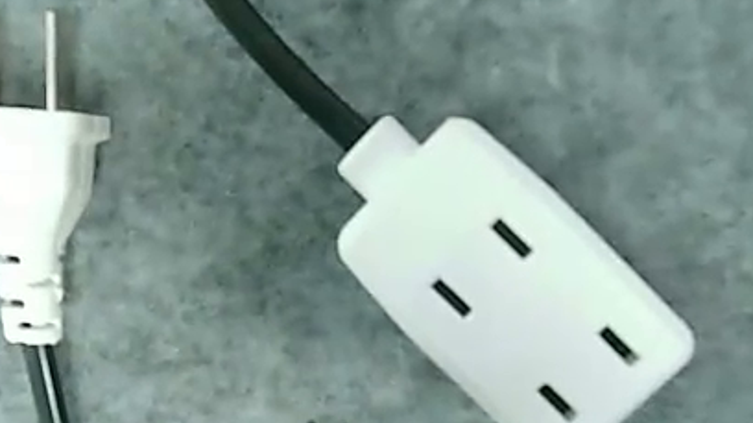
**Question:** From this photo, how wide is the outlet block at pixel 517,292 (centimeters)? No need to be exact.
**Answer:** 3 cm

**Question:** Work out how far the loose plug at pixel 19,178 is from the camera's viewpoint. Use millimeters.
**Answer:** 130 mm

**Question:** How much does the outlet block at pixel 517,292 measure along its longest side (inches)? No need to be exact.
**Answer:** 2 in

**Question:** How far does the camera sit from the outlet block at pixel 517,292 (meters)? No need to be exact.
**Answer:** 0.12 m

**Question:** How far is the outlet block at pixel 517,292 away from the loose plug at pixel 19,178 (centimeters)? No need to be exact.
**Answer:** 8 cm

